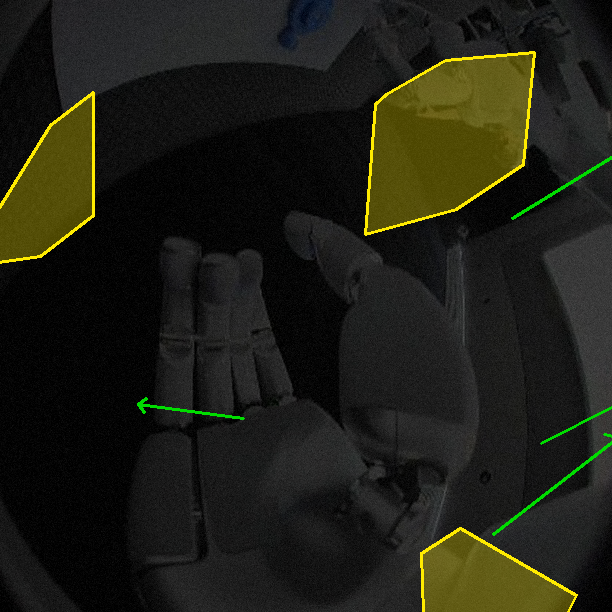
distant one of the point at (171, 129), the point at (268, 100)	The point at (268, 100).
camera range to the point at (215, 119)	20 centimetres.
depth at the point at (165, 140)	17 centimetres.
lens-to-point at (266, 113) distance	28 centimetres.
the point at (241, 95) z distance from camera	20 centimetres.
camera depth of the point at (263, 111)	27 centimetres.
